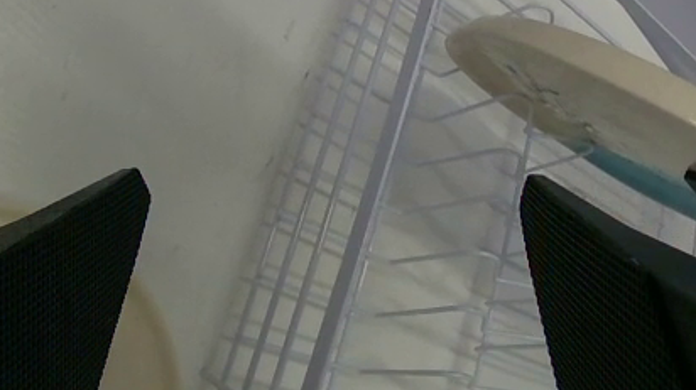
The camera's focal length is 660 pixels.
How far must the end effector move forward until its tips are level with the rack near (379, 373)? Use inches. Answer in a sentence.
In the pointing direction, the distance still to close between the jaws and the rack near (379, 373) is 1.8 in.

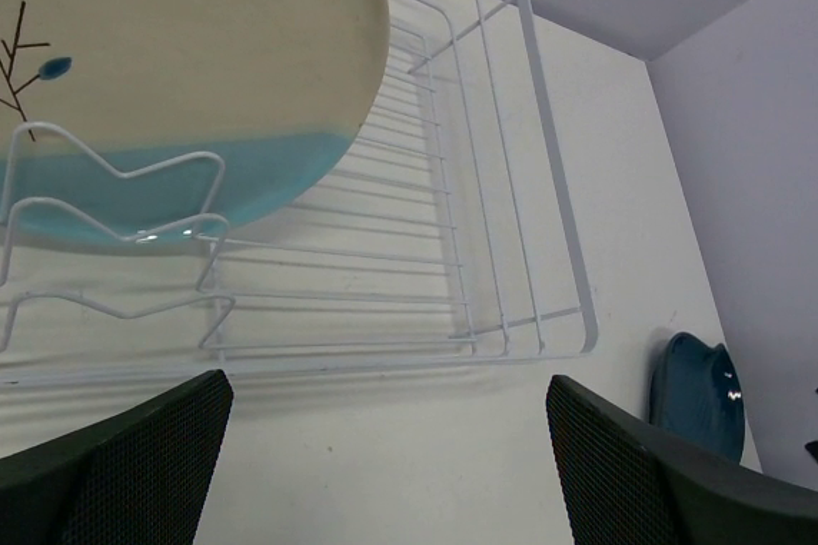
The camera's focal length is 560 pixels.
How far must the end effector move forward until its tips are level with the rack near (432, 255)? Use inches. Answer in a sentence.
In the pointing direction, the distance still to close between the jaws and the rack near (432, 255) is 9.4 in.

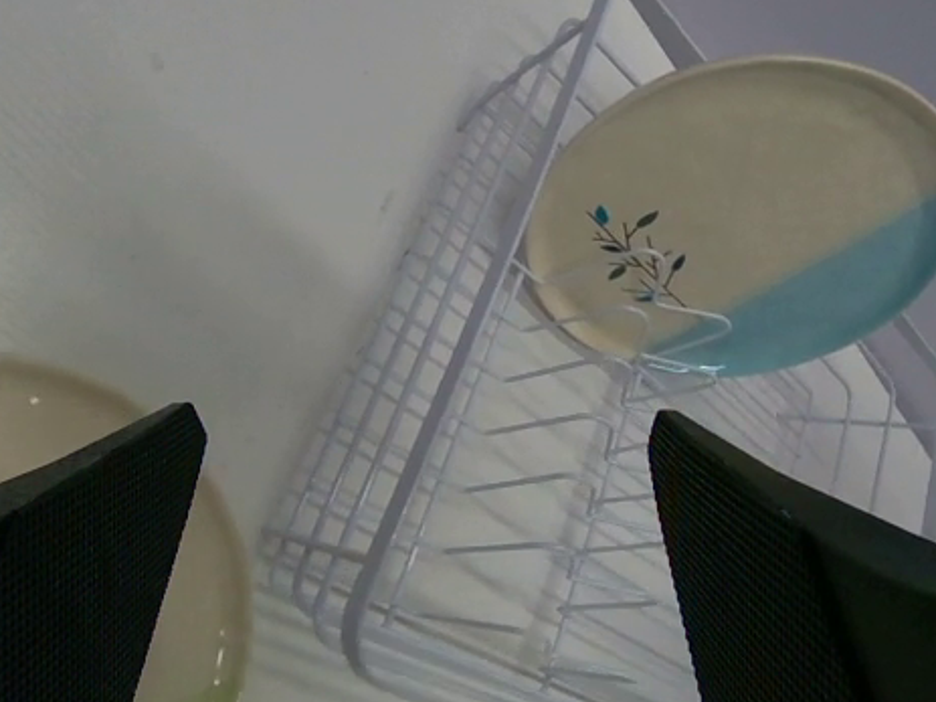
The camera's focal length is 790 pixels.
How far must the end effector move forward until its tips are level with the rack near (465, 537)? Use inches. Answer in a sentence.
In the pointing direction, the distance still to close between the jaws and the rack near (465, 537) is 3.8 in.

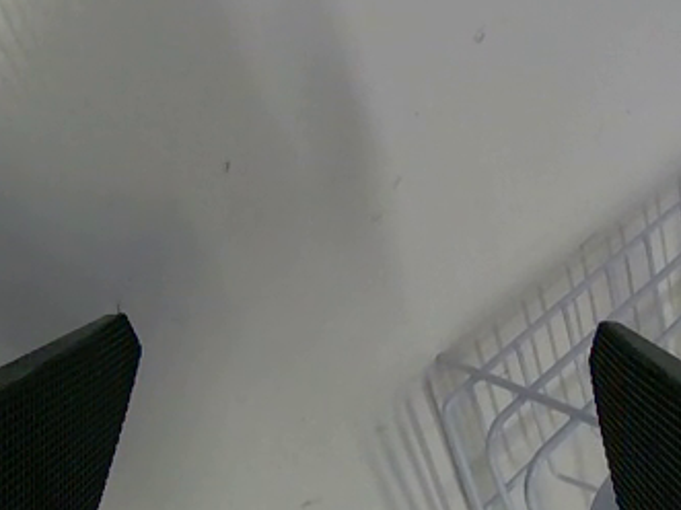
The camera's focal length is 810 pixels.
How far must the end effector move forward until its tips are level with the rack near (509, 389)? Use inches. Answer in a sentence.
In the pointing direction, the distance still to close between the jaws and the rack near (509, 389) is 3.5 in.

